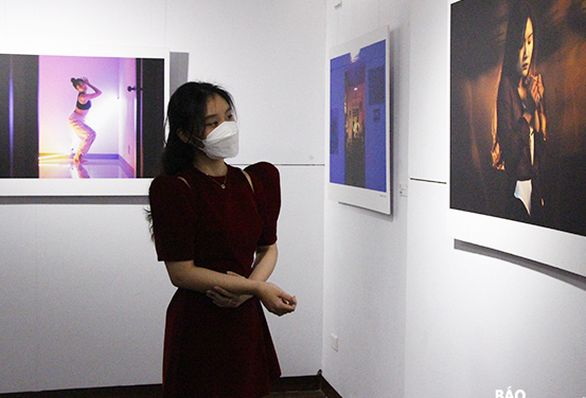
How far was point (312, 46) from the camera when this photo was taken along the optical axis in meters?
4.93

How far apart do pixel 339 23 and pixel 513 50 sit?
2.49 m

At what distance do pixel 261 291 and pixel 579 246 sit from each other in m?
0.95

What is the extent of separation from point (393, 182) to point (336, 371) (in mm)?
1618

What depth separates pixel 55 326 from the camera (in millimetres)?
4684

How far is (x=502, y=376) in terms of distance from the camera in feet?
7.75

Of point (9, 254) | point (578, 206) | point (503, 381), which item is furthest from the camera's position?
point (9, 254)

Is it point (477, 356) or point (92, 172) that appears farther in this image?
point (92, 172)

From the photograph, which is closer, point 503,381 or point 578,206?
point 578,206

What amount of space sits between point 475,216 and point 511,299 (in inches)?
12.7

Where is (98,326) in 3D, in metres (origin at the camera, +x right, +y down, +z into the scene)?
(-1.27, 0.83, 4.75)

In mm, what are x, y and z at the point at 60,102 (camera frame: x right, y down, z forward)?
(-1447, -605, 4567)

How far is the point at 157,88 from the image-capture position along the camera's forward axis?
183 inches

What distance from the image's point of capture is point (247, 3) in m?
4.84

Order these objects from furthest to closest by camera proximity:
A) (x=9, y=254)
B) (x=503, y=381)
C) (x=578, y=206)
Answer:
(x=9, y=254) > (x=503, y=381) > (x=578, y=206)

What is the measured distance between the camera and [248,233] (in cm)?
243

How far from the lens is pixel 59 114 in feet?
15.0

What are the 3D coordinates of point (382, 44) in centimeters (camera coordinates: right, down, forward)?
(44, -77, 363)

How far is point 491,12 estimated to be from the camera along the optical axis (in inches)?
92.0

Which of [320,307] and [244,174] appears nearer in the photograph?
[244,174]

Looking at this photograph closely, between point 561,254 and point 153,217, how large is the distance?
1.23 metres

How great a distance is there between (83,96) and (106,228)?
0.85m

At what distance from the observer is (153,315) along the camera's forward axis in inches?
189
